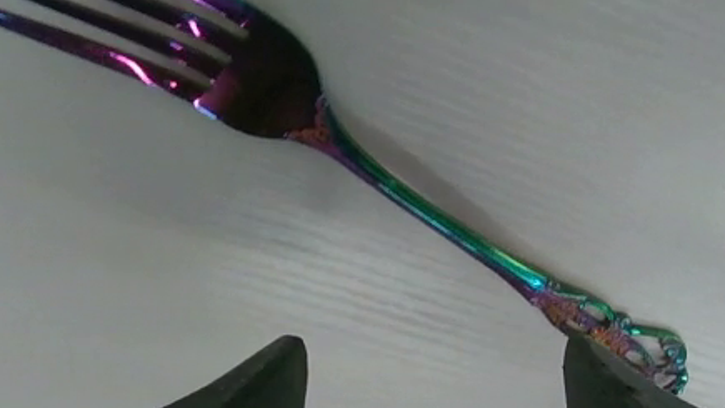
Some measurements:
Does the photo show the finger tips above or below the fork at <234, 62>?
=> In the photo, the finger tips are below the fork at <234, 62>.
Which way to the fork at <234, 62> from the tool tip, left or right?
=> That's left.
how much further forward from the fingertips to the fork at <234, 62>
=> 4.2 centimeters in the pointing direction.
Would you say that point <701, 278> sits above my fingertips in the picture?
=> Yes.
